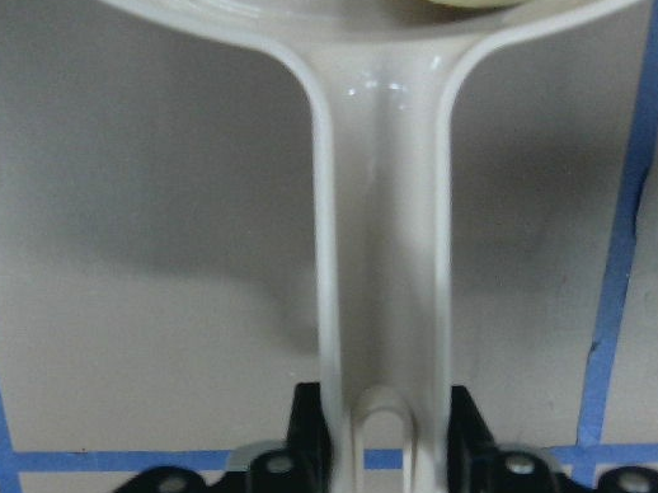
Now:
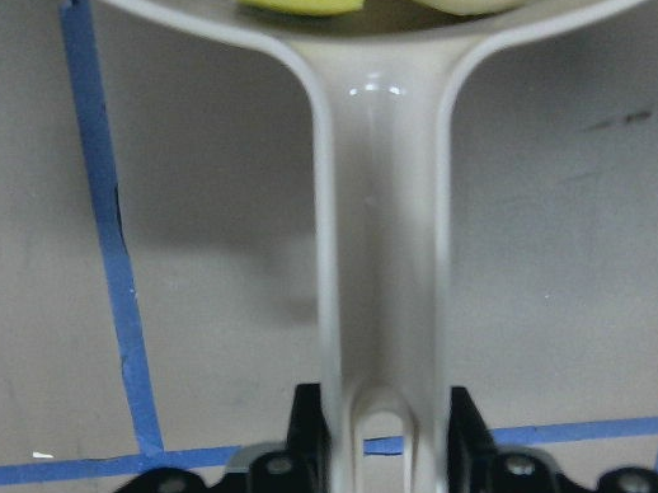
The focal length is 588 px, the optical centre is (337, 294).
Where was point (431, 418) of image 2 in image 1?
moved
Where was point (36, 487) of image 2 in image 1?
hidden
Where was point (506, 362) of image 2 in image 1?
out of view
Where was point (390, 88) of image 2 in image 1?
moved
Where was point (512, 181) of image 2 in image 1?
out of view
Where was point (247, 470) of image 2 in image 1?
on the gripper
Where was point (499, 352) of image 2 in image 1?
out of view
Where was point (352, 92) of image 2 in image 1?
moved
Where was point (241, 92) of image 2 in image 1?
out of view
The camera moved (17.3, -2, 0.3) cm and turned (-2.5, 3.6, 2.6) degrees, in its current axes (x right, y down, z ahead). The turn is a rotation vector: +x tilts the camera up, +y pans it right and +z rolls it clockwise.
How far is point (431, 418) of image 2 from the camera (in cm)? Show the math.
Same point in image 1: it moved, so can't triangulate
Depth by eye ≈ 14.6 cm
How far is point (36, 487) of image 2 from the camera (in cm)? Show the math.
Same point in image 1: hidden, so can't triangulate
Depth by eye ≈ 23.9 cm
